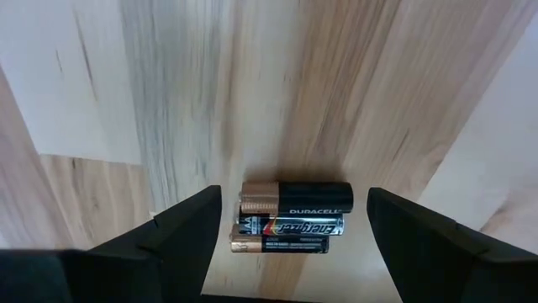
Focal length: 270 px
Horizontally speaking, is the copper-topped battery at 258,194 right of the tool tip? No
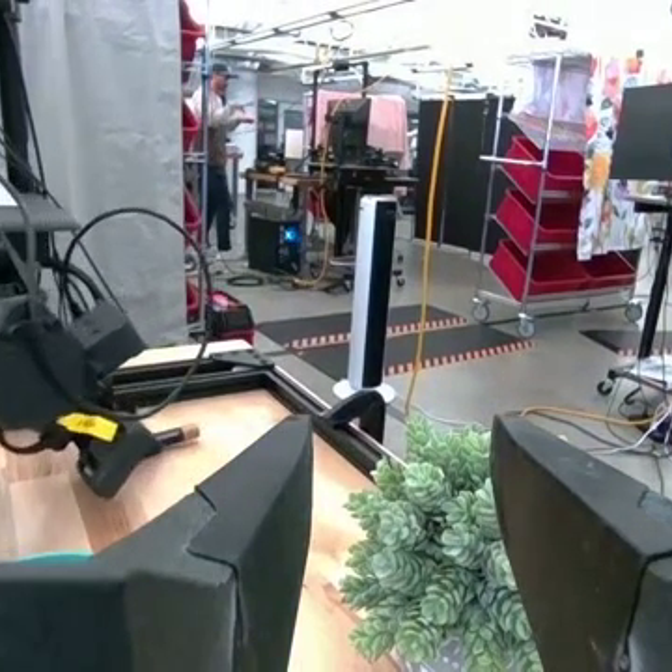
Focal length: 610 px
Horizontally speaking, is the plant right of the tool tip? Yes
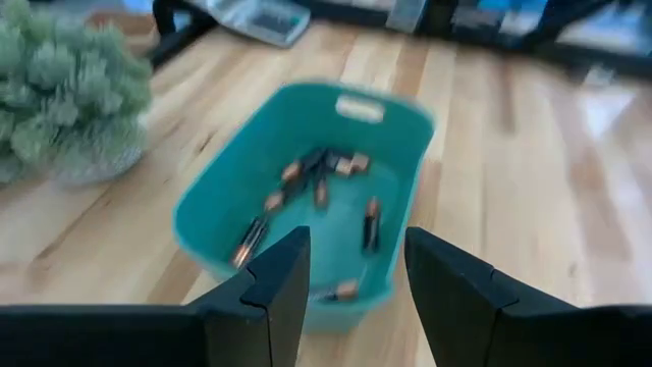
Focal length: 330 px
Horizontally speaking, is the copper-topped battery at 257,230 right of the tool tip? No
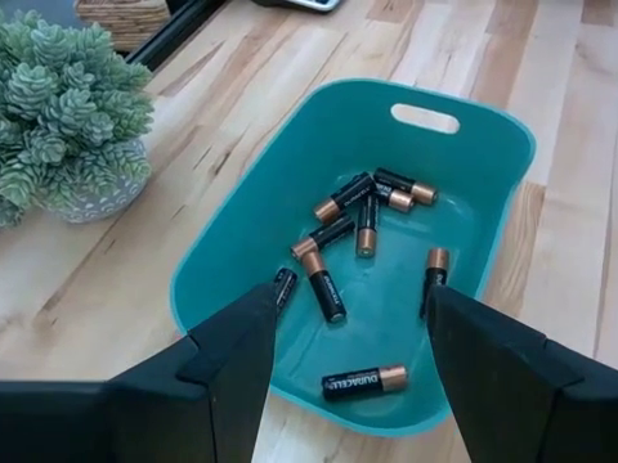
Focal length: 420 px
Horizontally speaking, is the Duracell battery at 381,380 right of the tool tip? Yes
